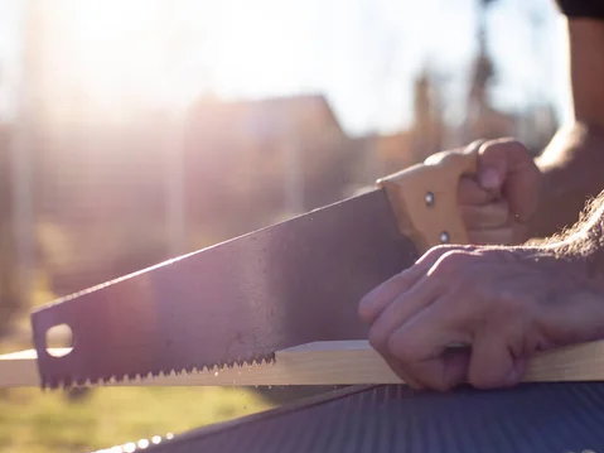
Let's figure out how wide the hand saw is. Answer: 98 millimeters
From where this photo was taken, how far away is the hand saw? Answer: 1032 millimeters
